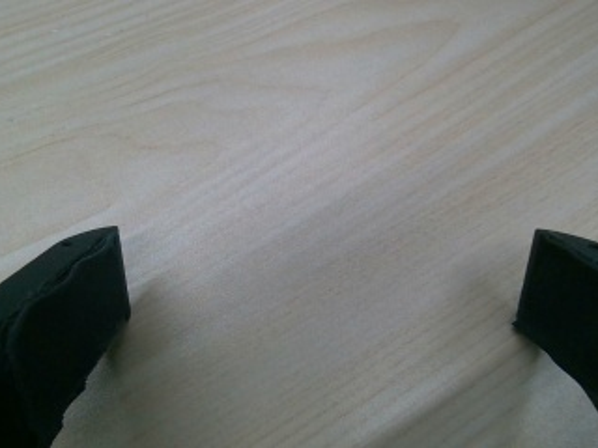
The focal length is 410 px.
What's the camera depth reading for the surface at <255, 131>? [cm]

Roughly 12 cm.

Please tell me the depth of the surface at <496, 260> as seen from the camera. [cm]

Roughly 10 cm.

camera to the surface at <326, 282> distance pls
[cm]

Roughly 10 cm.

